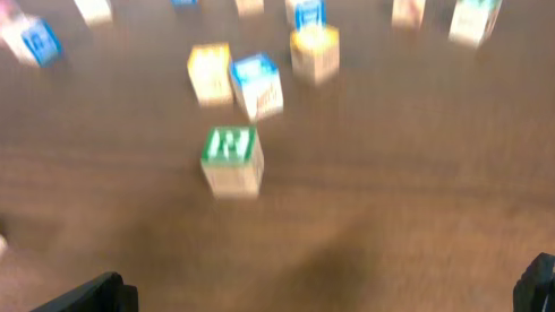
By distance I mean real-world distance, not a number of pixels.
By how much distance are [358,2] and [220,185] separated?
27.6 centimetres

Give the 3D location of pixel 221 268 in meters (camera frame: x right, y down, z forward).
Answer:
(-0.031, 0.062, 0.205)

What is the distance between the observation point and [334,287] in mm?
189

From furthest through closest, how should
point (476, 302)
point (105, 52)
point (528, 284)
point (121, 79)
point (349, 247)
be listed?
point (105, 52) > point (121, 79) > point (349, 247) > point (476, 302) > point (528, 284)

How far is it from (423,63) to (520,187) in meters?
0.141

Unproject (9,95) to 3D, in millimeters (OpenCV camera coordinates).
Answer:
(-244, -55, 356)

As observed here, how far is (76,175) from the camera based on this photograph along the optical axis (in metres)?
0.271

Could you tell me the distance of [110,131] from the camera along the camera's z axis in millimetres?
301

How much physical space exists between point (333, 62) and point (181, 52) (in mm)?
154

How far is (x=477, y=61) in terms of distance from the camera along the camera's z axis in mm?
303

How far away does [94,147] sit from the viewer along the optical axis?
290 millimetres

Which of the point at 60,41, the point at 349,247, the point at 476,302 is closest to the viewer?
the point at 476,302

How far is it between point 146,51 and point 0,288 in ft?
0.801

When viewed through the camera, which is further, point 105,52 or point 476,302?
point 105,52

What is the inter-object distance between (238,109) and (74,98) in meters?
0.153

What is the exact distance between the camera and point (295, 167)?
9.77 inches

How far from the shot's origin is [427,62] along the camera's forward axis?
1.014 feet

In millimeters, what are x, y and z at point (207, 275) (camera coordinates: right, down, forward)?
(-38, 66, 204)

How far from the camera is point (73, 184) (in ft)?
0.871

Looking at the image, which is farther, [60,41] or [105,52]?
[60,41]

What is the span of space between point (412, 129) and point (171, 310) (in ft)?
0.631

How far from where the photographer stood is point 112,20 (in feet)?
1.436

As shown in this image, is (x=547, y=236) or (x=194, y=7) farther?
(x=194, y=7)
